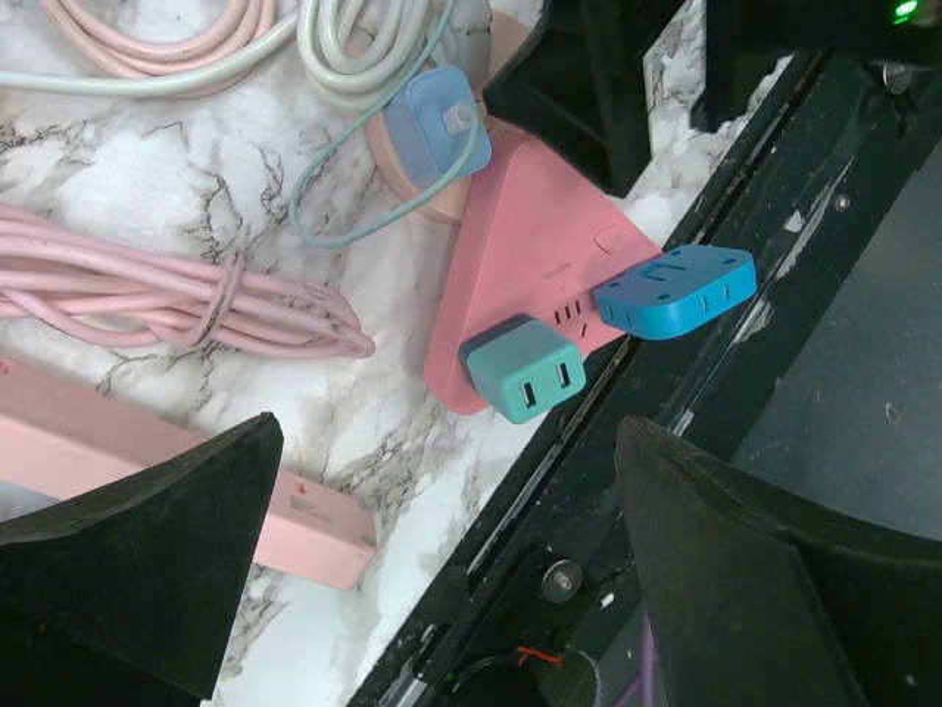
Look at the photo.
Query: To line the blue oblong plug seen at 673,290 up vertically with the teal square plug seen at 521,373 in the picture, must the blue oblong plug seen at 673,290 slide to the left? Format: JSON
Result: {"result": "yes"}
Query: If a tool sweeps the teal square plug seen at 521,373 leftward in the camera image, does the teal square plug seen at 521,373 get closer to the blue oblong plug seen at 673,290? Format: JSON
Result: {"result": "no"}
